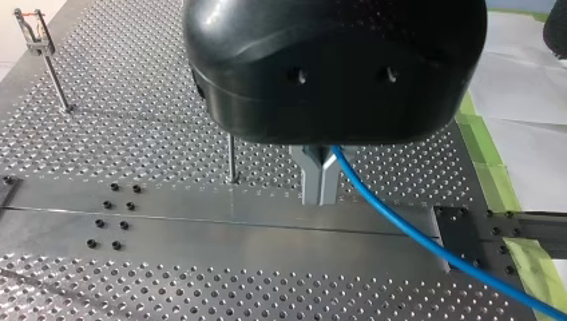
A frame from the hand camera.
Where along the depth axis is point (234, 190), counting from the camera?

22.8 inches

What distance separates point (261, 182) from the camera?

23.3 inches

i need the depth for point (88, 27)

32.5 inches

